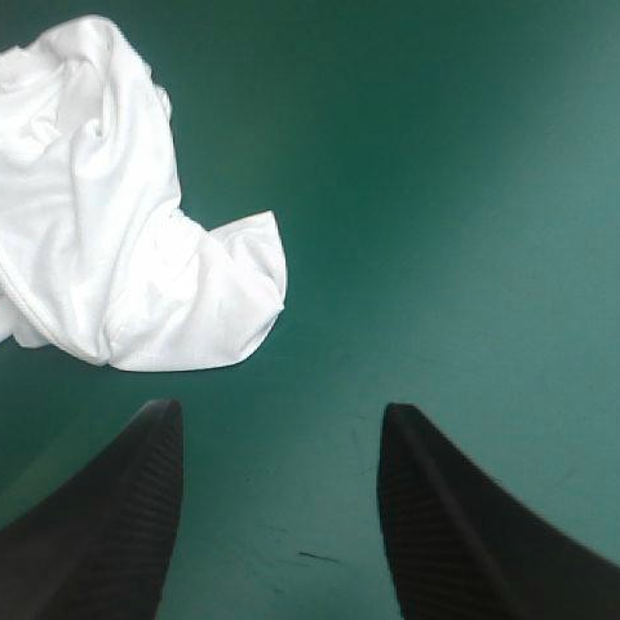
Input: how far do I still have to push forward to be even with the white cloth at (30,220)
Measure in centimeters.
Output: Looks like 28.3 centimeters.
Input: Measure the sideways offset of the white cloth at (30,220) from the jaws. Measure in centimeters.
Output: Best guess: 15.4 centimeters to the left.
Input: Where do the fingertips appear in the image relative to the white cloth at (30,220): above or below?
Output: In the image, the fingertips are below the white cloth at (30,220).
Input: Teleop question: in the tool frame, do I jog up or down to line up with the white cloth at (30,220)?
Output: Shift down.
